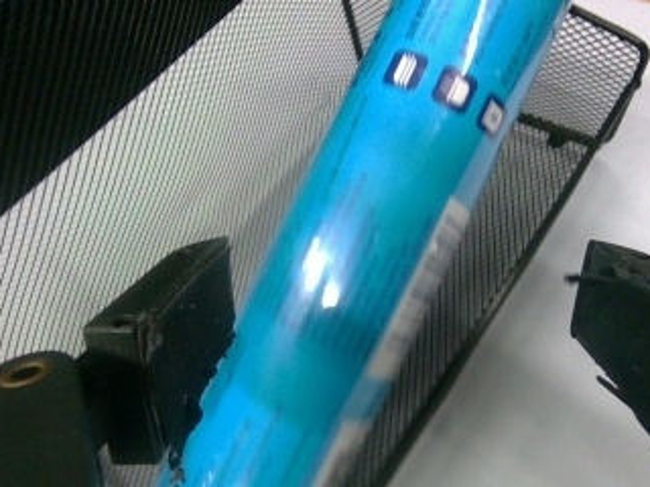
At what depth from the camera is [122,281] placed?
0.960 feet

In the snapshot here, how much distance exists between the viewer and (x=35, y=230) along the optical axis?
311mm

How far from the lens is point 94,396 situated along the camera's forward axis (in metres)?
0.068

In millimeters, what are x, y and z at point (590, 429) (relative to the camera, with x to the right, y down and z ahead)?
(116, 81, 183)

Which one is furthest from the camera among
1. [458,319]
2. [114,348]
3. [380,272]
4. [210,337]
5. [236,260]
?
[236,260]

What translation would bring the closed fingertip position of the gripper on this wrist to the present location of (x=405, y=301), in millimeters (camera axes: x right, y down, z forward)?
(7, 11, 24)

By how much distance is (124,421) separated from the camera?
0.070m

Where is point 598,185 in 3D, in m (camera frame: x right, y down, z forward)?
(0.150, -0.032, 0.230)

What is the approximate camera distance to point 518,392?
7.78 inches

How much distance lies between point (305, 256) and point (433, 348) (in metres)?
0.109

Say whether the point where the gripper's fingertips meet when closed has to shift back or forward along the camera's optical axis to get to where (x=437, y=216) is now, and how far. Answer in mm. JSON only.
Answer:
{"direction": "forward", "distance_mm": 22}

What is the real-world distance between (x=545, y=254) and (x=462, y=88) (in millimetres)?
129

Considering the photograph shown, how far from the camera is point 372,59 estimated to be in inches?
5.61

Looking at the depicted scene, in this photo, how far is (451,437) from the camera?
0.649 feet

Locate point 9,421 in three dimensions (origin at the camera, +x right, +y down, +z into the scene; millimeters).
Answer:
(-37, 21, 55)

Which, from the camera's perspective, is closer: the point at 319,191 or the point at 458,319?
the point at 319,191

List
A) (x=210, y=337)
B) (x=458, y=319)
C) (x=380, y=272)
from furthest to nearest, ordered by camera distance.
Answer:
(x=458, y=319), (x=380, y=272), (x=210, y=337)

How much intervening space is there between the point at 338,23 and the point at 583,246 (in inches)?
8.54

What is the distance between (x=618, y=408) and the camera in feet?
0.601

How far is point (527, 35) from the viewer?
0.440ft

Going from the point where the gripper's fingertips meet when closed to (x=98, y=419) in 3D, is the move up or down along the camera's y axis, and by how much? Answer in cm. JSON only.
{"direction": "down", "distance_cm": 2.0}

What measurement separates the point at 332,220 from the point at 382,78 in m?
0.047

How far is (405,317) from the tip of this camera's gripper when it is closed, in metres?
0.032

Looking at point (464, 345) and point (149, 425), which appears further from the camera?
point (464, 345)

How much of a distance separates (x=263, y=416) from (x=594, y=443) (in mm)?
146

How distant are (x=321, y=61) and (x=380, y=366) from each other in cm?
24.4
